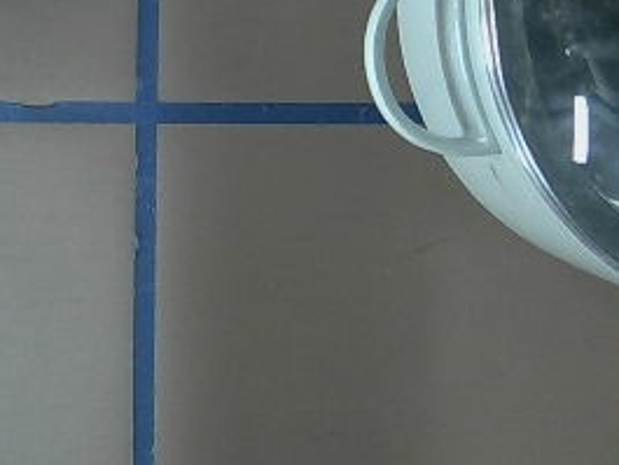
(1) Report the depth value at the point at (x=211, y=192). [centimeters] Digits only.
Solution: 49.7
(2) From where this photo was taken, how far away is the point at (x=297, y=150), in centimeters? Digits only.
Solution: 49.9
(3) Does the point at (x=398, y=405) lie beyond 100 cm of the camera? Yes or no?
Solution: no
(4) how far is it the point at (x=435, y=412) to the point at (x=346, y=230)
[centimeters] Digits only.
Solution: 9.7
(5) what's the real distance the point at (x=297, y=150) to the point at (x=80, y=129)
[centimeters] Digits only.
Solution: 10.0
